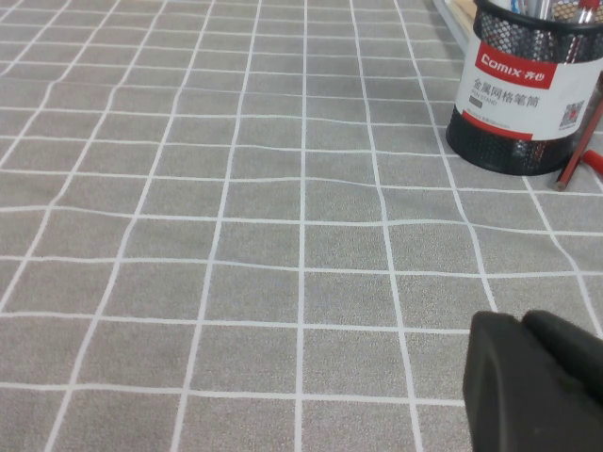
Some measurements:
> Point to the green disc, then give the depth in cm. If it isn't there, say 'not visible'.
not visible
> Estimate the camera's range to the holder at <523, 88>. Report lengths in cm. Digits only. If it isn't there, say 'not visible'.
32.4
